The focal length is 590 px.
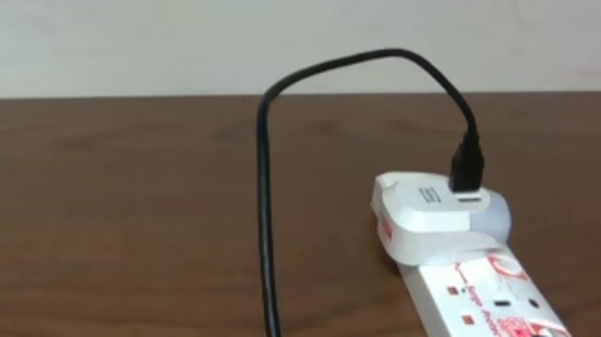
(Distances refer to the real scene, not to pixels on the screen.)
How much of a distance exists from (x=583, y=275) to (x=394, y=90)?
301 mm

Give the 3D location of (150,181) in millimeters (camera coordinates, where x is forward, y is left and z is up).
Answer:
(472, 123, -10)

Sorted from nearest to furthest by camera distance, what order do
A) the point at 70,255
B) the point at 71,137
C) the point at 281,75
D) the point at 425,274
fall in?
the point at 425,274
the point at 70,255
the point at 71,137
the point at 281,75

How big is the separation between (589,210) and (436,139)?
0.139 meters

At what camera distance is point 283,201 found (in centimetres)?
45.4

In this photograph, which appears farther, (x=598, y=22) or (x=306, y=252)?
(x=598, y=22)

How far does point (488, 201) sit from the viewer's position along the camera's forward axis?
1.175 ft

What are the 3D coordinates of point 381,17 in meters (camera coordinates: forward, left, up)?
(0.604, -0.076, 0.148)

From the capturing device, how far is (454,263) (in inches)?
14.01

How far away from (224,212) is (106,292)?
115mm

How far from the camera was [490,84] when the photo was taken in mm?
659

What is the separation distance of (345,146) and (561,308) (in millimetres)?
225

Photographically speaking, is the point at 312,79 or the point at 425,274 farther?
the point at 312,79

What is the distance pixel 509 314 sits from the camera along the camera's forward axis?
325 mm

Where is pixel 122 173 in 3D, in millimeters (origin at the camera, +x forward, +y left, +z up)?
(478, 149, -4)

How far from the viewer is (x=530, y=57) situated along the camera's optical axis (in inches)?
25.59

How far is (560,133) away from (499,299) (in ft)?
0.945

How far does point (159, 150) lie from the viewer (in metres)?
0.516

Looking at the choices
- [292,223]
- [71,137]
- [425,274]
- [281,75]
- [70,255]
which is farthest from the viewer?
[281,75]

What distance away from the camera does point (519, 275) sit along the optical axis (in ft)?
1.169

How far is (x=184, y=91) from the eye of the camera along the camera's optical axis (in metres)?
0.612

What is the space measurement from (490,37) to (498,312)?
380mm

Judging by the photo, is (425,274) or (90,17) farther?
(90,17)
